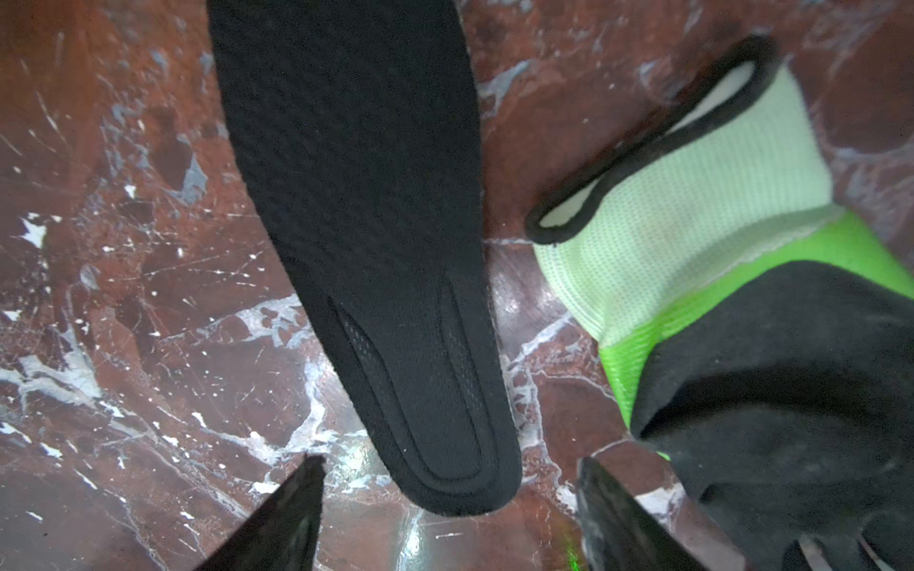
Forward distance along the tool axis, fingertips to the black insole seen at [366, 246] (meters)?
0.044 meters
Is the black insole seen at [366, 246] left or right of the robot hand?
left
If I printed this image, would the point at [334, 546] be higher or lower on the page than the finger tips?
lower
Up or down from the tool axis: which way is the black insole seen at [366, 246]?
up
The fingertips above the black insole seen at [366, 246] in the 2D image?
no
